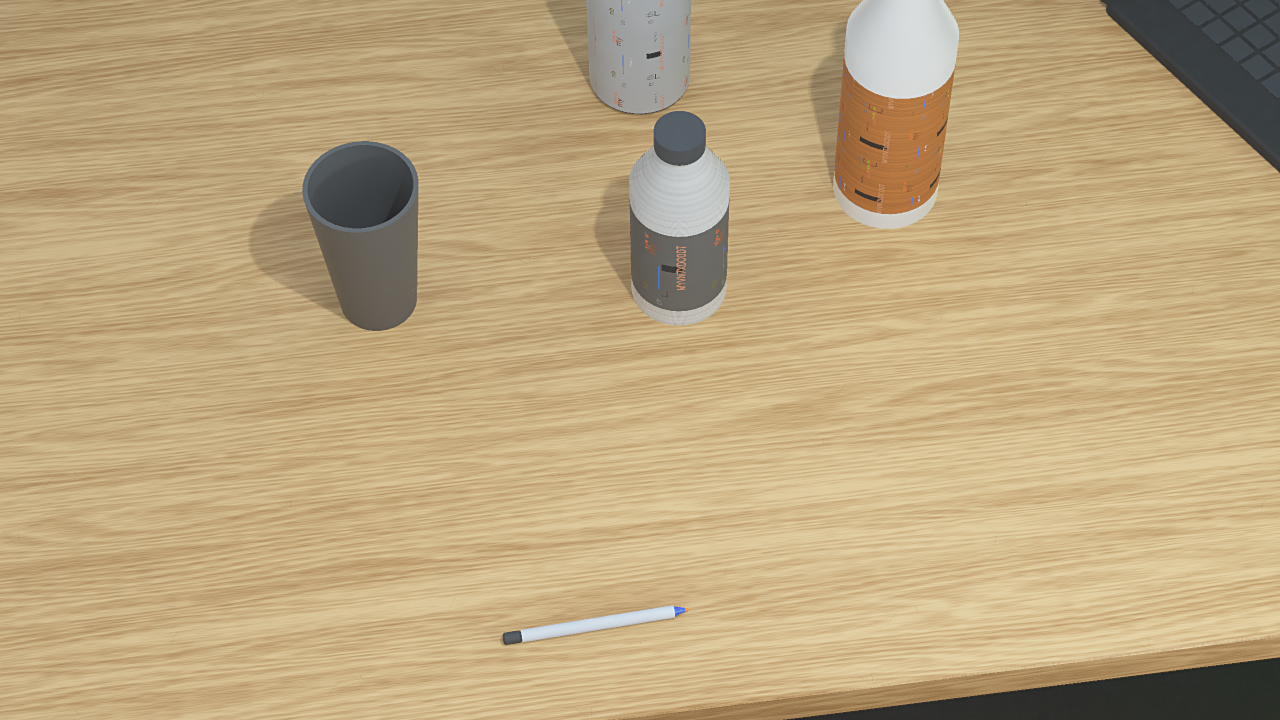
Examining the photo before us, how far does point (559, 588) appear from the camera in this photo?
1.456 meters

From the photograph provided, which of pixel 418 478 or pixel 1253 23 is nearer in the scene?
pixel 418 478

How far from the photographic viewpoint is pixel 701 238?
1491mm

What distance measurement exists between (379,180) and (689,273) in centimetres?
19.3

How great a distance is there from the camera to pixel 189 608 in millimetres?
1451

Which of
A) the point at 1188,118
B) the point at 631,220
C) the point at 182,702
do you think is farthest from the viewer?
the point at 1188,118

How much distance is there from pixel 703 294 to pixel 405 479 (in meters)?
0.212

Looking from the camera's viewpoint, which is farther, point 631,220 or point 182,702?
point 631,220

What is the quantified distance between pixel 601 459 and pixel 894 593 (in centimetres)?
19.1

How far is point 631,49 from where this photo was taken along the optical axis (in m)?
1.598

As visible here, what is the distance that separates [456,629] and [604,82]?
0.393m

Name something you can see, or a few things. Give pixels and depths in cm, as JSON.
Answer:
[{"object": "bottle", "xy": [679, 223], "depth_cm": 147.5}]

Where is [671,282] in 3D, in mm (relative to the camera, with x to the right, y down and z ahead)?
(19, -46, 1523)

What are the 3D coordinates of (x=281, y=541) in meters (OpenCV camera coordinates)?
(-0.208, 0.105, 1.475)

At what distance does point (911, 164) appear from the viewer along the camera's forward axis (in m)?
1.549

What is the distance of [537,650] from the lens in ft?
4.703

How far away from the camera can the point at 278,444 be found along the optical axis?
59.57 inches

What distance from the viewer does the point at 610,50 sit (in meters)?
1.606
